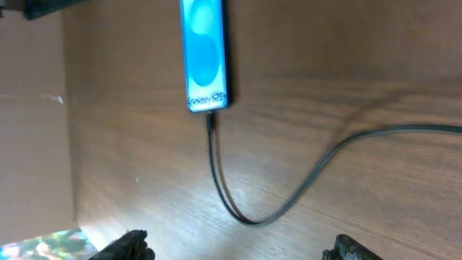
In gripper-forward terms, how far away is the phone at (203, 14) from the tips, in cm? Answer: ~26.7 centimeters
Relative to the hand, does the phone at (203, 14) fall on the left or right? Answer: Left
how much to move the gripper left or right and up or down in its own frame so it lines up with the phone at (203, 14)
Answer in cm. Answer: Left by 4.4 centimeters; up by 7.6 centimeters
